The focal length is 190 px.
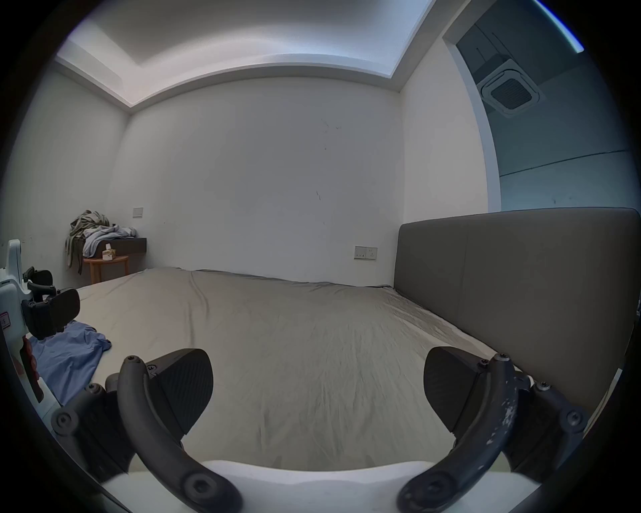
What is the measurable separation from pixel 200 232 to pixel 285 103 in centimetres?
128.2

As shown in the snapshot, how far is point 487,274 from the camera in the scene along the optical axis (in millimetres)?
481

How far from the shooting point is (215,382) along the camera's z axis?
323 mm

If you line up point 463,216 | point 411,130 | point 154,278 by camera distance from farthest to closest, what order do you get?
point 411,130 > point 154,278 > point 463,216

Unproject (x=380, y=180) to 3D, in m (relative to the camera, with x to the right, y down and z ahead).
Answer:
(0.479, -0.612, 1.397)

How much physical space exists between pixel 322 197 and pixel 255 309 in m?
0.93

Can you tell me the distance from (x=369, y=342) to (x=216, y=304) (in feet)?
2.18

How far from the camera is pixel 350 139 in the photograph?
1336 mm

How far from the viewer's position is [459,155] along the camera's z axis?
0.66 m

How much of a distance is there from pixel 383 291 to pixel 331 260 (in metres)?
0.45

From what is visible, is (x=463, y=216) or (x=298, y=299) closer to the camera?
(x=463, y=216)

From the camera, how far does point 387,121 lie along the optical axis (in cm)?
135.0

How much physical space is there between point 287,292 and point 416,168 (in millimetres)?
1122

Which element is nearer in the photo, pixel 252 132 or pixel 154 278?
pixel 154 278

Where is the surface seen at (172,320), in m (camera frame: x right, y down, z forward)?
(-0.540, 0.232, 0.525)

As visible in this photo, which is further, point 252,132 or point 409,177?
point 252,132

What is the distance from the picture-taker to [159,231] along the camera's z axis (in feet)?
3.99

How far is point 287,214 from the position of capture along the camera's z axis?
4.417ft

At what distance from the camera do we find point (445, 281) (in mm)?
699

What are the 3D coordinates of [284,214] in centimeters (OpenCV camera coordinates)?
(-26.4, -31.2, 134.3)

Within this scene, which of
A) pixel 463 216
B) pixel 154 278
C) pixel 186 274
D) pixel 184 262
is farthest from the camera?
pixel 184 262

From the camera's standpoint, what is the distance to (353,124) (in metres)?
1.32

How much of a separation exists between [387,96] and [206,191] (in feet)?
6.10
